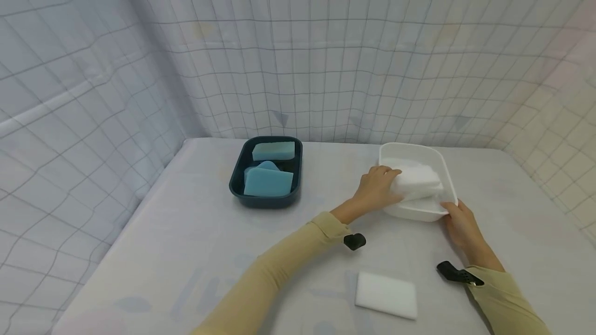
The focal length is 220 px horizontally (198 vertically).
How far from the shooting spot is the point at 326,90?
2.124 feet

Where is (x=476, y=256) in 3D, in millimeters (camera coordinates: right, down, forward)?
(308, 179, 405)

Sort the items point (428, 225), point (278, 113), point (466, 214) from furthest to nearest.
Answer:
point (278, 113) > point (428, 225) > point (466, 214)

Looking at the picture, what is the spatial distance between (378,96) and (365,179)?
32.5 centimetres

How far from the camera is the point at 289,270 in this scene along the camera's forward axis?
0.330 metres

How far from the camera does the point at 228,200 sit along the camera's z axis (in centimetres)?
55.7

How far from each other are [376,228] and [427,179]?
0.169 meters

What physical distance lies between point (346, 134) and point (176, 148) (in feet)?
1.795

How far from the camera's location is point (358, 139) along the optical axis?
79.0 centimetres

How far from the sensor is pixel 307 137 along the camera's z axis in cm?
77.1

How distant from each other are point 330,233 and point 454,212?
0.888 ft

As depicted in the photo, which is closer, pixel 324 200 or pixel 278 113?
pixel 324 200

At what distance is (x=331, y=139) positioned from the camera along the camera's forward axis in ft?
2.555

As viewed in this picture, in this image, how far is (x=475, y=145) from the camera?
2.431 ft

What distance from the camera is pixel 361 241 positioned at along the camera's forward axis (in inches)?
16.44

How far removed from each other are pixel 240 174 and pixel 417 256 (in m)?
0.431

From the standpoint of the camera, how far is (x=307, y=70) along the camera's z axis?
0.603 meters

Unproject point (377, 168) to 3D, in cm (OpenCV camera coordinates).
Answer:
(15.0, 0.3, 48.1)

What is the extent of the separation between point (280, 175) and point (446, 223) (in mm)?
396

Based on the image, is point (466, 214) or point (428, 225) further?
point (428, 225)

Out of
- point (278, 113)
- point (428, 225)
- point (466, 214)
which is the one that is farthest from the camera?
point (278, 113)

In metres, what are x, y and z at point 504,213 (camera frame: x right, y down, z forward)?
(0.462, 0.120, 0.522)
